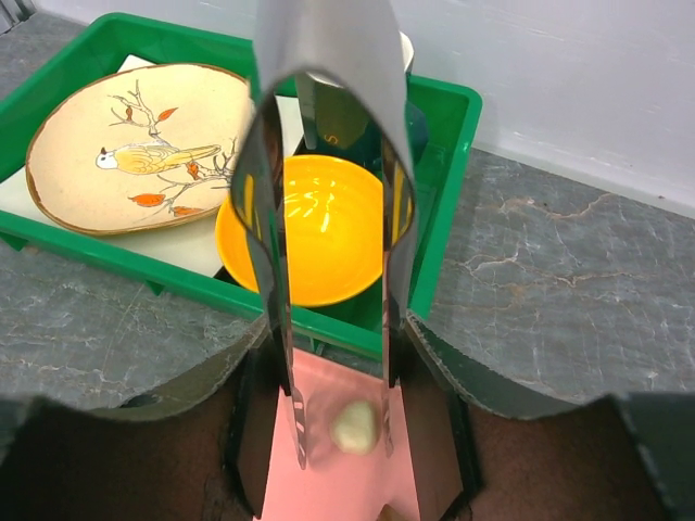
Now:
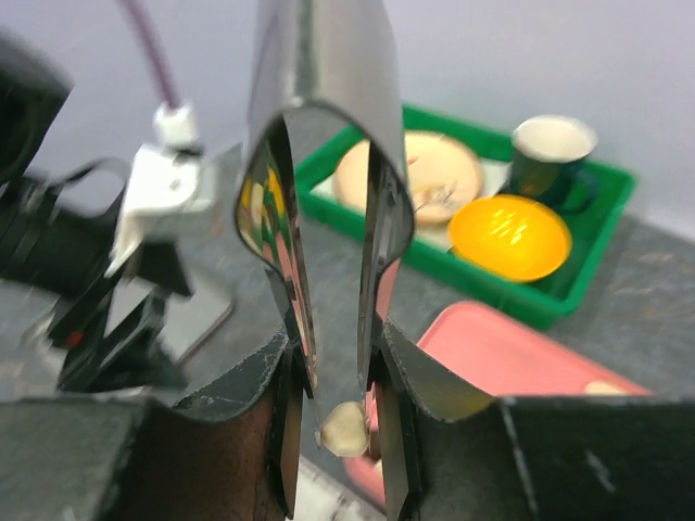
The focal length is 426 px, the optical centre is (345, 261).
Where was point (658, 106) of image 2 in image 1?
out of view
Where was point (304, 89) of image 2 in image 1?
moved
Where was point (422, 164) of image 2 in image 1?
[180, 119]
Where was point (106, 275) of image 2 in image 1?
out of view
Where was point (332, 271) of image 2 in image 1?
[48, 333]
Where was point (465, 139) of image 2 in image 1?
[243, 69]
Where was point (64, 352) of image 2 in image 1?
out of view
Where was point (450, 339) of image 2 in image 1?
hidden
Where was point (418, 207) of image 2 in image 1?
[179, 193]
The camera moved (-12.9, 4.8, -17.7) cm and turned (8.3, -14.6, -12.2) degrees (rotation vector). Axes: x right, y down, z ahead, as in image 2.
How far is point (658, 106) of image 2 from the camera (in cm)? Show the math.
In image 1: out of view, so can't triangulate
Depth ≈ 47.9 cm
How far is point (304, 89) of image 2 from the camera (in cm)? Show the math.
In image 1: it moved, so can't triangulate
Depth ≈ 6.4 cm
